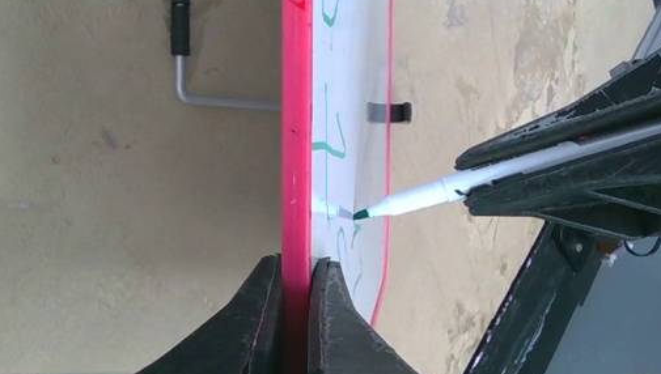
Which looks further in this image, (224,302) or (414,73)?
(414,73)

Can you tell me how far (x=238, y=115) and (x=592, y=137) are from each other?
0.684 feet

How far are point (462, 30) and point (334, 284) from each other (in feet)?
1.308

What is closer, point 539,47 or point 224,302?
point 224,302

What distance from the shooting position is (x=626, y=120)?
0.614ft

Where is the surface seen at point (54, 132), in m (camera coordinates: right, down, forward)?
(-0.135, -0.027, 0.273)

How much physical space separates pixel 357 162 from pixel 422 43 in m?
0.246

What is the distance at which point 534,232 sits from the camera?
0.576 meters

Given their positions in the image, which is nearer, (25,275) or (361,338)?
(361,338)

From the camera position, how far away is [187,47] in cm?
30.9

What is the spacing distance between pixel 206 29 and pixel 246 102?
48 millimetres

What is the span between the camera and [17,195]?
26.5cm

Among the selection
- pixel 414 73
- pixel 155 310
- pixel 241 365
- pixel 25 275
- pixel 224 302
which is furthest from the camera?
pixel 414 73

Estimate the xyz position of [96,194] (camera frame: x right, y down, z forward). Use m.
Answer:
(-0.121, 0.004, 0.289)

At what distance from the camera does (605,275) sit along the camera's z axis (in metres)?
0.674

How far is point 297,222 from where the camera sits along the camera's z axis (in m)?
0.123

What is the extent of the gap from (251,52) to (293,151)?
0.235 metres

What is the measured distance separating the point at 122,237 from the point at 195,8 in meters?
0.133

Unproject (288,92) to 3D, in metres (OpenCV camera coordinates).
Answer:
(-0.009, -0.020, 0.120)

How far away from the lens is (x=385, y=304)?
438 mm

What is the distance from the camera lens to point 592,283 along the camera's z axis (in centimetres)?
65.4

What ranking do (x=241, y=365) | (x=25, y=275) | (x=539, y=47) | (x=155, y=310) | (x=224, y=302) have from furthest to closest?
(x=539, y=47), (x=224, y=302), (x=155, y=310), (x=25, y=275), (x=241, y=365)

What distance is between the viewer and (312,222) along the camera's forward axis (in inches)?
4.91
